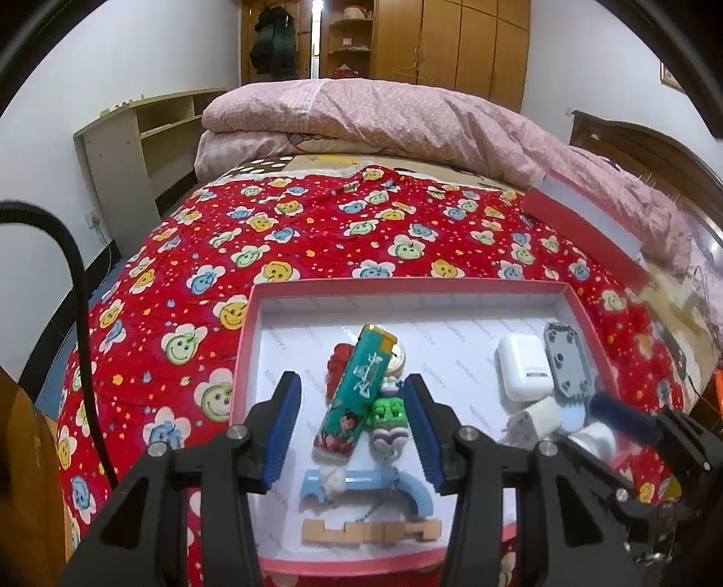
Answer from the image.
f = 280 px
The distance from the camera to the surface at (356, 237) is 28.2 cm.
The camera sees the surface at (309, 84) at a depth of 60.1 cm.
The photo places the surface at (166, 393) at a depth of 15.8 cm.
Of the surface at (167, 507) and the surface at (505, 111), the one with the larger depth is the surface at (505, 111).
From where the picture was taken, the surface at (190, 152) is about 154.8 cm away.
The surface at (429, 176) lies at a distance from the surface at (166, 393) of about 55.5 cm.
